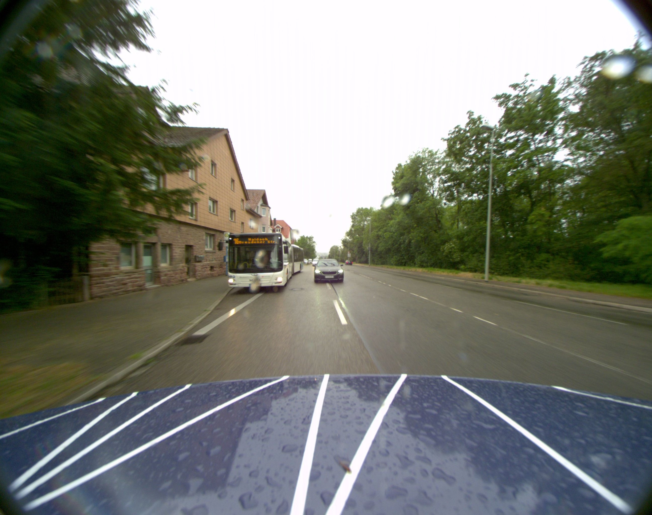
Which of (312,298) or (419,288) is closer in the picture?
(312,298)

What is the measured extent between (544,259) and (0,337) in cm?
2418

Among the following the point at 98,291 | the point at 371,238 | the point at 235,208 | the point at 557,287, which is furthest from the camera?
the point at 371,238

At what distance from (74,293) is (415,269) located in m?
29.1

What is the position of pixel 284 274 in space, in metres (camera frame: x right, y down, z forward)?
(-2.05, 0.70, 10.95)

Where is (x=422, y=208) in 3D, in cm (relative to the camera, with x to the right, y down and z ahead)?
(1118, -605, 2696)

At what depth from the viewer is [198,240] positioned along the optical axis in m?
14.9

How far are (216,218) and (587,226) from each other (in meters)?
24.9

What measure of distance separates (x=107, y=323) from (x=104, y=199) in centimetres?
345

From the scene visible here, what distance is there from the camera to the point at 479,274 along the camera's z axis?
1870 cm

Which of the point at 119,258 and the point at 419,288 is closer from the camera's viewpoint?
the point at 119,258

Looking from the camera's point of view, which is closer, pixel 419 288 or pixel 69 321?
pixel 69 321

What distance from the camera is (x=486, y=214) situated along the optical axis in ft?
57.6

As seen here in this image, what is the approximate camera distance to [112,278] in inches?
334

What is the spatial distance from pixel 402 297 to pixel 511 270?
49.8ft

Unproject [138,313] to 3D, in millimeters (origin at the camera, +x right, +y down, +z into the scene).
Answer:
(-5655, 1588, 6849)

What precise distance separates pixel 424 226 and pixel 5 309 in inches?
1170

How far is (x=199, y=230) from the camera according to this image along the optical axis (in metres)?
14.9

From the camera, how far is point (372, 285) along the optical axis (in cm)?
1306

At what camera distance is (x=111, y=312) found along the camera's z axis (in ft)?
22.2

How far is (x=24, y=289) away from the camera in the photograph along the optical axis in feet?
18.8

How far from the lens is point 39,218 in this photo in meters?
4.68

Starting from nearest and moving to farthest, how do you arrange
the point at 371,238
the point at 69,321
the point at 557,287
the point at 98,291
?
1. the point at 69,321
2. the point at 98,291
3. the point at 557,287
4. the point at 371,238
